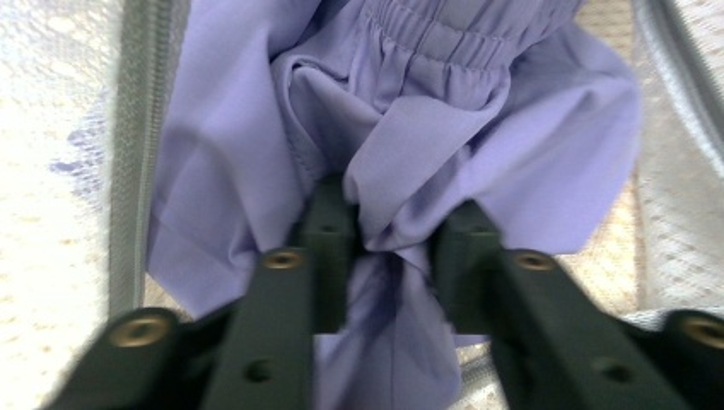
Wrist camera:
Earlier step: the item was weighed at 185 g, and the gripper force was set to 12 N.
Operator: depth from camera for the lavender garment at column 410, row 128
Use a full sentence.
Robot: The lavender garment at column 410, row 128 appears at a camera distance of 0.073m.
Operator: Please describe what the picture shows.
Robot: The picture shows a black two-fingered gripper at a crumpled lavender cloth item with a gathered section, with pale mesh-like material and grey edging around it.
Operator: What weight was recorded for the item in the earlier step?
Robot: The recorded weight of the item was 185 g.
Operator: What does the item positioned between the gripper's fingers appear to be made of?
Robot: Soft woven fabric
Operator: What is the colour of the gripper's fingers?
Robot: The gripper's fingers are black.
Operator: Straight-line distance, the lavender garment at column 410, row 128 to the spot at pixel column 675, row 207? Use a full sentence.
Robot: A straight line from the lavender garment at column 410, row 128 to the spot at pixel column 675, row 207 would be 0.109m long.
